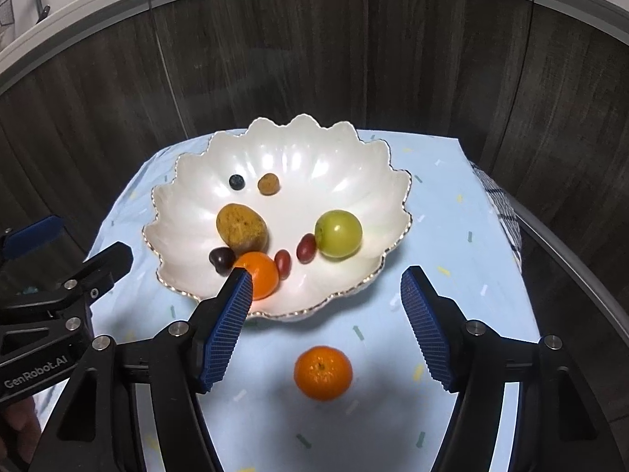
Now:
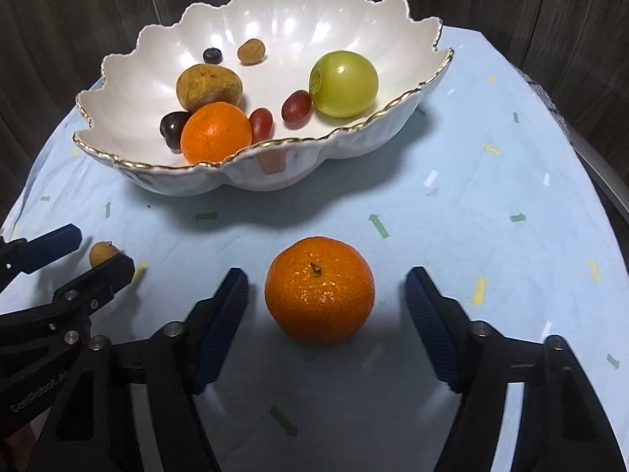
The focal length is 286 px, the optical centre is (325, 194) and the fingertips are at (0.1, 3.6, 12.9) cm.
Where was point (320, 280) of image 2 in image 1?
[323, 371]
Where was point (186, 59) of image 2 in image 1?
[216, 185]
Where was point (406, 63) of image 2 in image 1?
[383, 210]
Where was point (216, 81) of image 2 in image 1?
[249, 229]
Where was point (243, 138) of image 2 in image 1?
[273, 278]
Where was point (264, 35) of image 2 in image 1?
[277, 168]
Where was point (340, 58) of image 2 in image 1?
[336, 218]
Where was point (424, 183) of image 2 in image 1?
[390, 303]
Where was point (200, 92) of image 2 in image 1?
[239, 239]
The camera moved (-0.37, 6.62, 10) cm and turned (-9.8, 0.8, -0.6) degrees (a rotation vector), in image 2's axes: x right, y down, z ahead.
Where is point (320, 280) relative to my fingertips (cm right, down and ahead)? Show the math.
Match in image 1: (323, 371)
Lens distortion: too large to triangulate
Depth by eye ≈ 10.2 cm
Right of the camera = (x - centre x) * depth / focal length = (320 - 325) * 10.2 / 286 = -0.2 cm
Down from the camera = (y - centre y) * depth / focal length = (280 - 194) * 10.2 / 286 = 3.1 cm
Offset = (right, down, depth) - fingertips = (-0.2, 3.1, 10.2) - (0.1, 3.6, 12.9) = (-0.3, -0.5, -2.7) cm
Would the fingertips close on that exact spot? maybe
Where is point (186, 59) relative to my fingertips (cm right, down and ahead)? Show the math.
Match in image 1: (216, 185)
Lens distortion: too large to triangulate
Depth by eye ≈ 25.0 cm
Right of the camera ≈ -14.6 cm
Down from the camera ≈ -14.2 cm
Offset = (right, down, depth) - fingertips = (-14.6, -14.2, 25.0) - (0.1, 3.6, 12.9) = (-14.7, -17.8, 12.1) cm
Would the fingertips close on that exact spot? no
